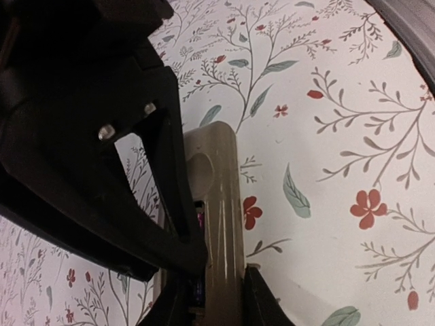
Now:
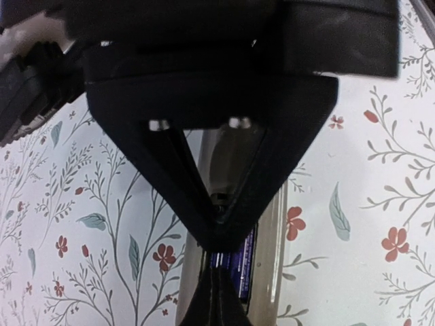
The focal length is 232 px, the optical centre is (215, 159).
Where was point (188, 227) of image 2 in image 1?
moved
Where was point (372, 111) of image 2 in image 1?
[315, 90]
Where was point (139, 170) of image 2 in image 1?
moved
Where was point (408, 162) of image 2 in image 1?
[364, 122]
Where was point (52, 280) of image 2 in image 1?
[65, 309]
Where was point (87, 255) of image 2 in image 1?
[89, 280]
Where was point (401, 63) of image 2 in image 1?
[341, 37]
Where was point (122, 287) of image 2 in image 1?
[116, 302]
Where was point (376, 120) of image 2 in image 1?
[321, 95]
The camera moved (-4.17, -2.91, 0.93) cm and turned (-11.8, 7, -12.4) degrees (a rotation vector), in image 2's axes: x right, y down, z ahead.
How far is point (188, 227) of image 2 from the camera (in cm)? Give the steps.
Same point in image 1: it moved, so can't triangulate
Estimated depth ≈ 8.7 cm
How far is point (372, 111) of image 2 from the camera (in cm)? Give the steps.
Same point in image 1: (315, 90)
Lens distortion: too large to triangulate
Estimated depth ≈ 12.6 cm
